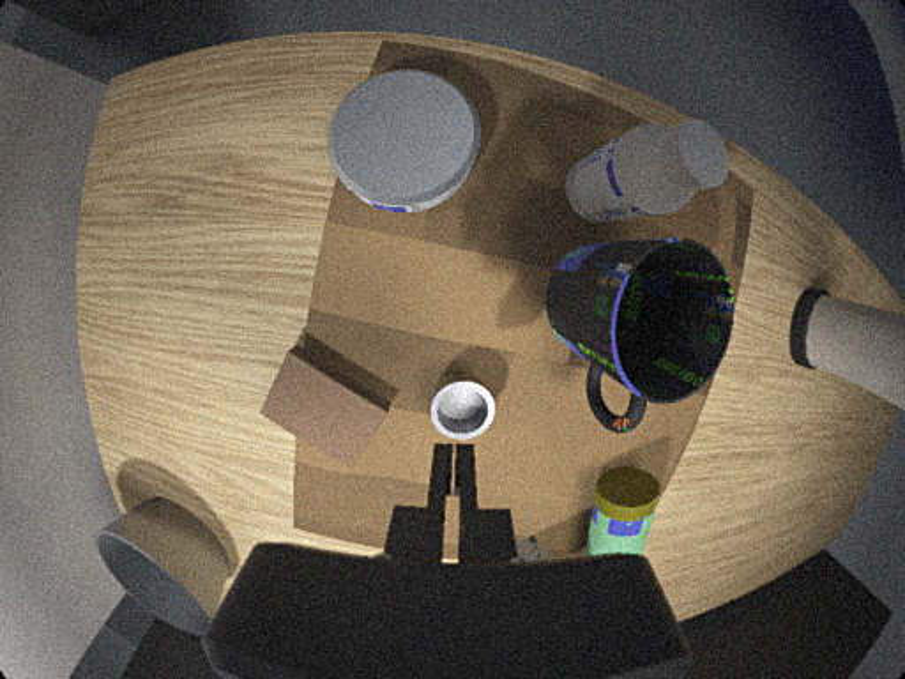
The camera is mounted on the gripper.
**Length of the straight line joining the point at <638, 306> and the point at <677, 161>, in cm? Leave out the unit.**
13.3

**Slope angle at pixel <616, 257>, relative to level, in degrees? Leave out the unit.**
89

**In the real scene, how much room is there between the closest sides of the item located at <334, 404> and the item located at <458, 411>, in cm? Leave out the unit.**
2.7

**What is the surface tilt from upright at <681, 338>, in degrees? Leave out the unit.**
0

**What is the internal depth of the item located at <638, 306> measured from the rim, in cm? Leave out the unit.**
8.7

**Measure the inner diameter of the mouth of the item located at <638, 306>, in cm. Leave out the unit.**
7.4

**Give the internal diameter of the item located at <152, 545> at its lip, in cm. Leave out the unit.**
13.8

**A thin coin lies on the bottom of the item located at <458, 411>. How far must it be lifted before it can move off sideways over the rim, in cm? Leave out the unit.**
2.0

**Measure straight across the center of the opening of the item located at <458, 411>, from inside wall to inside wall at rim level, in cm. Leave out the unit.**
3.2

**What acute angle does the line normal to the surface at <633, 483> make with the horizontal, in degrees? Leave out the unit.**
0

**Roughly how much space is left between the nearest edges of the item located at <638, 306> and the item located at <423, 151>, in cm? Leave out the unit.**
7.9

